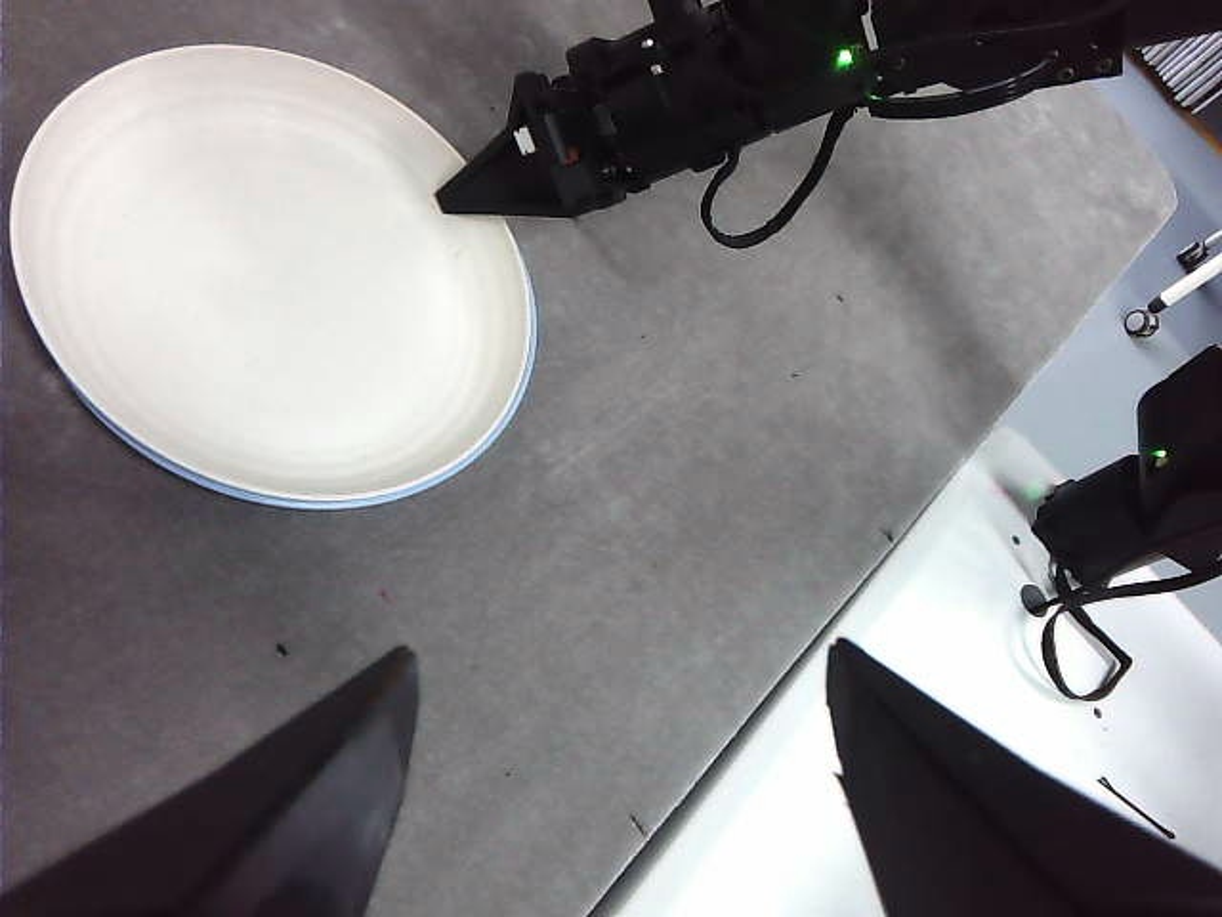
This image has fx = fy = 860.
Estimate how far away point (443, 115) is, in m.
0.484
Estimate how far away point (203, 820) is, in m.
0.079
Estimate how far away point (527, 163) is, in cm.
41.1
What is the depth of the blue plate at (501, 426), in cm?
36.2
